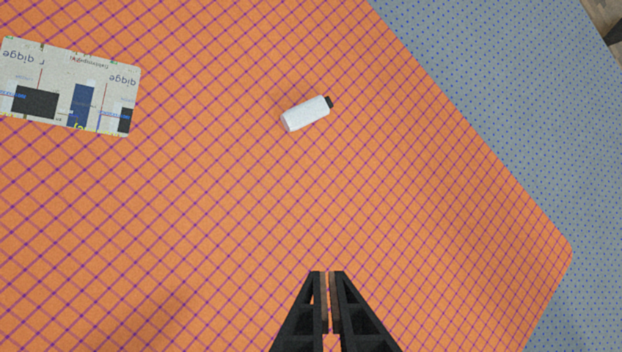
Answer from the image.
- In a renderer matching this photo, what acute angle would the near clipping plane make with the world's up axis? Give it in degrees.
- 68°
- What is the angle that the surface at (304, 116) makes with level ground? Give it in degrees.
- 1°
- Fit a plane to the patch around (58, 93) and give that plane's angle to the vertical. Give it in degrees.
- 90°
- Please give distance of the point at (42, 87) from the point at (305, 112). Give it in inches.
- 7.4 inches
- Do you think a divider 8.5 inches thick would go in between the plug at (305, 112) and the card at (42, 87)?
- no
